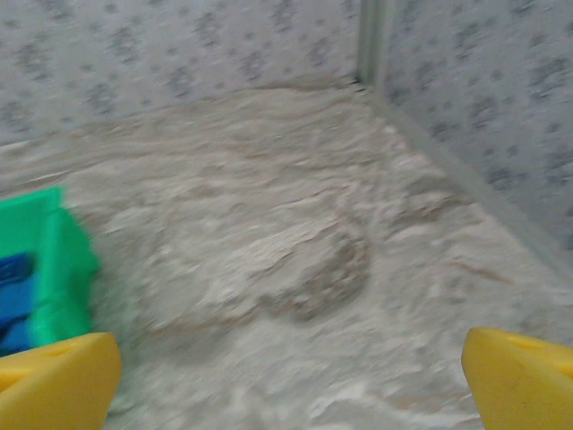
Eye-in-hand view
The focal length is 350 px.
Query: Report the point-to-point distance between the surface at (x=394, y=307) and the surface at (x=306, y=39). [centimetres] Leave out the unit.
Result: 45.2
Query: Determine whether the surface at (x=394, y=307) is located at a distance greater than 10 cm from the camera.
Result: Yes
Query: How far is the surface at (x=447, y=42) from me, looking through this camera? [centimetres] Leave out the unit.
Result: 44.2
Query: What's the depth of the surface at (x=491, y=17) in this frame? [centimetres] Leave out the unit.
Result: 37.2
